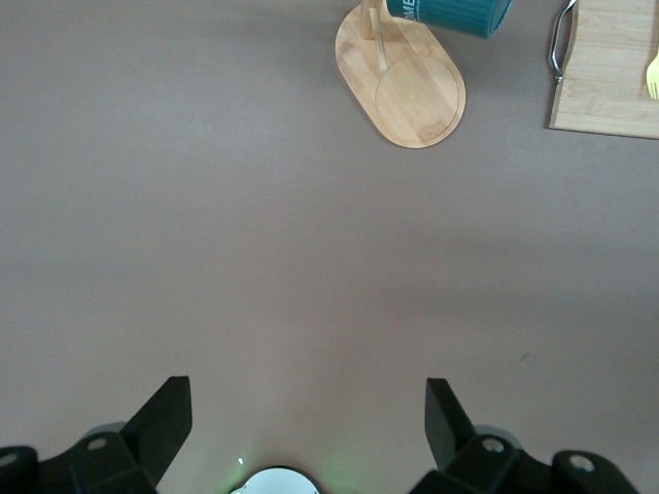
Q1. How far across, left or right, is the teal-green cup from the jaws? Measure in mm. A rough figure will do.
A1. Right: 132 mm

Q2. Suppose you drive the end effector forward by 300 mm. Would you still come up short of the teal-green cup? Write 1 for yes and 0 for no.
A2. 0

